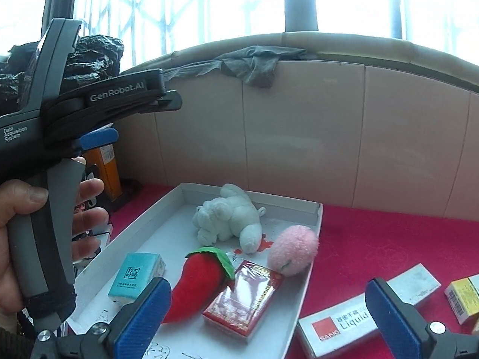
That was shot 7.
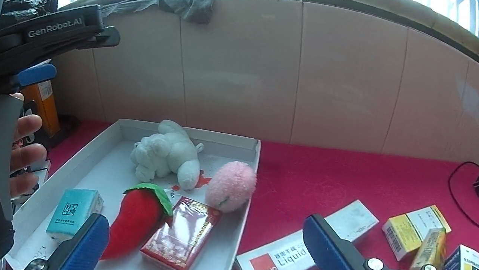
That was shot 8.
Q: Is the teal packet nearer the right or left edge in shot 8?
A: left
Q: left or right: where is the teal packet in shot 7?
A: left
